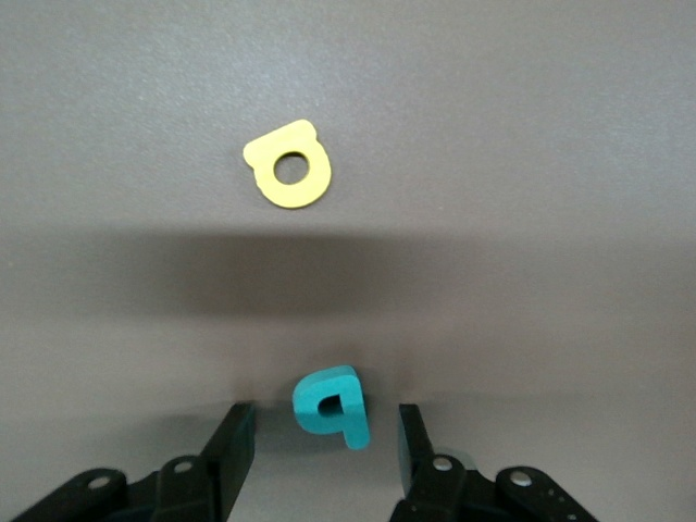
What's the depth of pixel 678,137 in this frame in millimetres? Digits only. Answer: 167
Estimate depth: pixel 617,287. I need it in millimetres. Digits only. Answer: 175
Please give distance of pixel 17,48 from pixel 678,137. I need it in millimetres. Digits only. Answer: 233
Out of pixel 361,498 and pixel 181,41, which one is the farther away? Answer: pixel 361,498
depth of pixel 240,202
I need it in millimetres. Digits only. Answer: 143
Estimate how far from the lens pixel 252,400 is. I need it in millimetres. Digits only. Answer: 157
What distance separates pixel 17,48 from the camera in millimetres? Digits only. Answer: 123
